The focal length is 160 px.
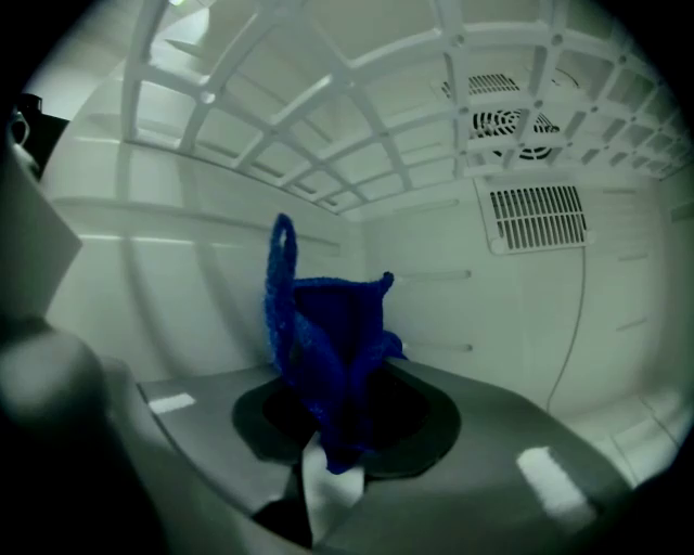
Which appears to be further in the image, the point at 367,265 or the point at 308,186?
the point at 367,265

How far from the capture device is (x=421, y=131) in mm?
121

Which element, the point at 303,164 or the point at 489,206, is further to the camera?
the point at 489,206

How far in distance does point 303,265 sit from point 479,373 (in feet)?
0.539

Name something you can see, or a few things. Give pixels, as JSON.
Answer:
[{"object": "wire shelf", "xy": [359, 98]}, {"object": "vent grille", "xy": [531, 218]}, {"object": "bunched blue cloth", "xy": [326, 337]}]

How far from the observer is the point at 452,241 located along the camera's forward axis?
11.8 centimetres

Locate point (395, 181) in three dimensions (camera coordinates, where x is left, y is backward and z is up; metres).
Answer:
(-0.041, -0.134, 0.084)

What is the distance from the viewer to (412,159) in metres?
0.078

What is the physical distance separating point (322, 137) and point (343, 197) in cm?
6.9

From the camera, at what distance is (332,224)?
0.139 meters

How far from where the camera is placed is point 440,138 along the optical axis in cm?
11.2

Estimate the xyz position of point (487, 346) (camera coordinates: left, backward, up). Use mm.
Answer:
(-108, -101, -57)

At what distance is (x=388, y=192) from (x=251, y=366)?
143 millimetres

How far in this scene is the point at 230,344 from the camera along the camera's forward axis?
6.2 cm

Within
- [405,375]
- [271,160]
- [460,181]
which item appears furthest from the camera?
[460,181]

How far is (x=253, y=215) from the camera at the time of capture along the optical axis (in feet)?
0.256

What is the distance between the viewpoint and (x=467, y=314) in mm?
110

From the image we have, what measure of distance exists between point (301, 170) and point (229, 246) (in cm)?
5.7
